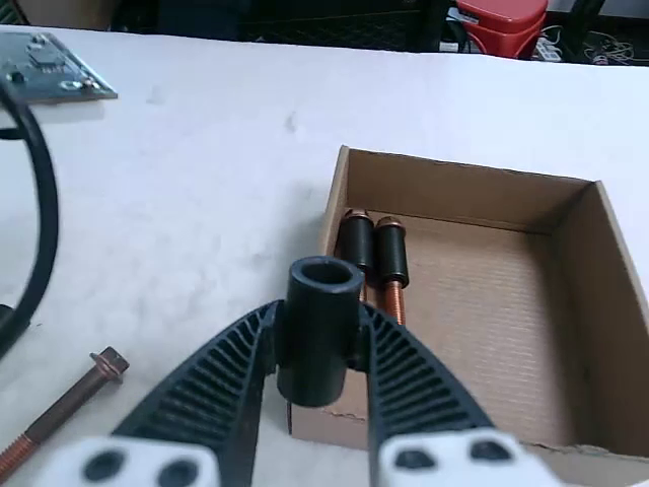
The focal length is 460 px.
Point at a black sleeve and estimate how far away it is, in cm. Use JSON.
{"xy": [322, 294], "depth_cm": 11.4}
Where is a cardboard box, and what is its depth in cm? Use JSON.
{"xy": [456, 187], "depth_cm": 27.7}
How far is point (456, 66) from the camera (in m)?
0.440
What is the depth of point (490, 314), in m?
0.260
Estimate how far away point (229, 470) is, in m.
0.079
